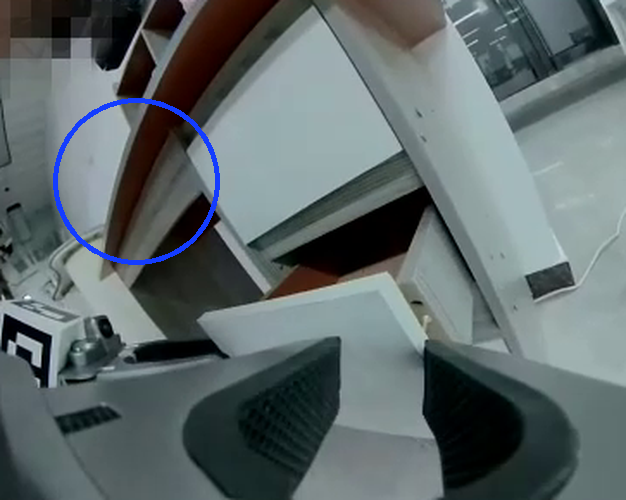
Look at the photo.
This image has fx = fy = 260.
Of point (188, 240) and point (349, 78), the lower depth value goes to point (349, 78).
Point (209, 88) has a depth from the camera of 22.5cm.
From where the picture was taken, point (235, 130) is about 21.8cm away.
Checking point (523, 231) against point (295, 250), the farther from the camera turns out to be point (523, 231).
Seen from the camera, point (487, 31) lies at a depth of 181.6cm.
